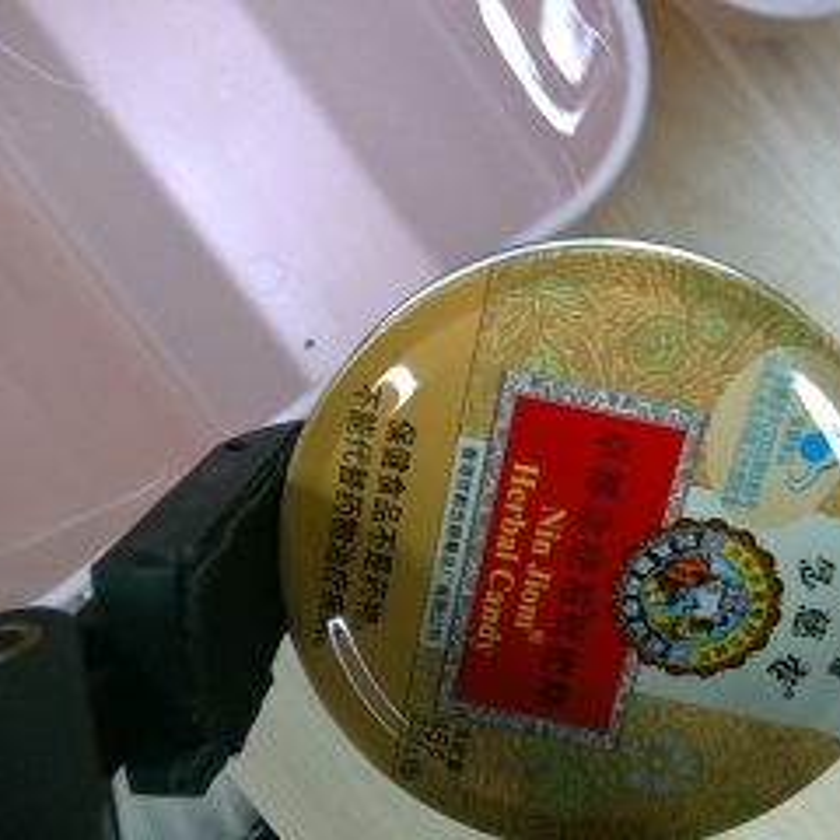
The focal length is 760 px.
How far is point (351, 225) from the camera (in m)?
0.24
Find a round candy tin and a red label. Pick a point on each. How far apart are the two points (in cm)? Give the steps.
Round candy tin: at (603, 565), depth: about 7.1 cm
Red label: at (589, 463), depth: about 6.9 cm
Gap in the image plane: about 1.0 cm
Depth gap = 7.1 - 6.9 = 0.2 cm
Straight-line distance = sqrt(gap in the image plane^2 + depth gap^2) = sqrt(1.0^2 + 0.2^2) = 1.0 cm
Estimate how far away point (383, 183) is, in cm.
24.2
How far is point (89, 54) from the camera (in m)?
0.24
